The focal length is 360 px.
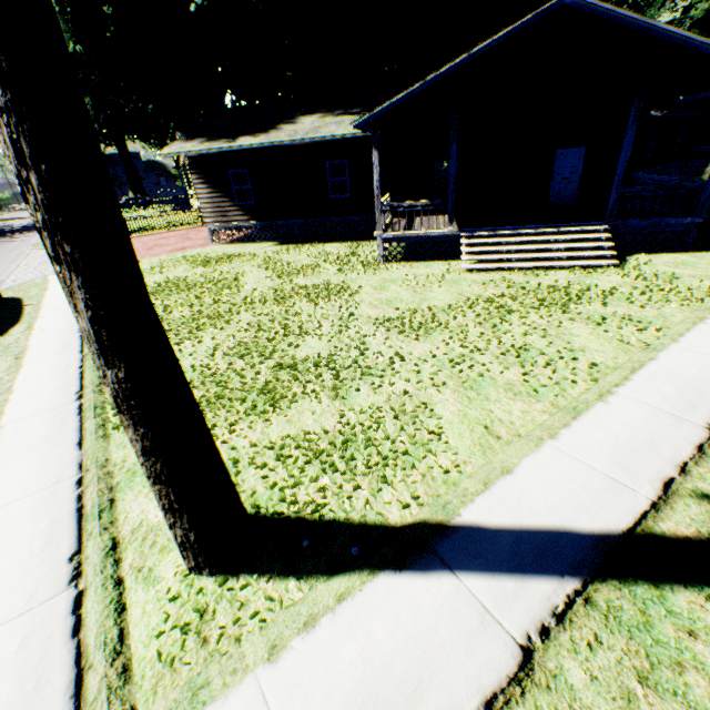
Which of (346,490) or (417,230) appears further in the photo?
(417,230)

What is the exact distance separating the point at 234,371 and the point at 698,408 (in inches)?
296

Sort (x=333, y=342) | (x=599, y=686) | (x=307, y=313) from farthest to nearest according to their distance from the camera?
(x=307, y=313) > (x=333, y=342) > (x=599, y=686)

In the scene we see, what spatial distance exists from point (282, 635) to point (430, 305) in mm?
7797

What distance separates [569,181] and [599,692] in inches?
704

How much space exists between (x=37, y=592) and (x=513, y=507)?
487cm

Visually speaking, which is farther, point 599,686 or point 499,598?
point 499,598

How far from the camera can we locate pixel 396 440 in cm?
503

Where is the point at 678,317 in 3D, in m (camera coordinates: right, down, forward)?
(6.92, -0.80, 7.60)

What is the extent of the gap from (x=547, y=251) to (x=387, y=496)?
1153cm

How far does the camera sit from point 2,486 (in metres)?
4.75

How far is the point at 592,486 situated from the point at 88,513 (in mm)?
5884

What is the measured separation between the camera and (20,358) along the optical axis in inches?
326

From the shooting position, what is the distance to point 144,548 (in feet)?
12.8

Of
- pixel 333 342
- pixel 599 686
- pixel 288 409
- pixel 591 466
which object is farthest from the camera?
pixel 333 342

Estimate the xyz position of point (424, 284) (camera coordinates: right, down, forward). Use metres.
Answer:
(2.10, -2.13, 10.74)

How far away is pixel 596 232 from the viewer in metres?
11.8

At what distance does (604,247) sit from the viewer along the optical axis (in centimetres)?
1123

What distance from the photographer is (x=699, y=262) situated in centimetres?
1060

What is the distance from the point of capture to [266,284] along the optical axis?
12328 mm

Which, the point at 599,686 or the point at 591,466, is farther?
the point at 591,466

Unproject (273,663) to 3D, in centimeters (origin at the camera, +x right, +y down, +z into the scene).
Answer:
(-65, 245, 281)

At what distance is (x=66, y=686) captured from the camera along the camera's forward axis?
2797 mm
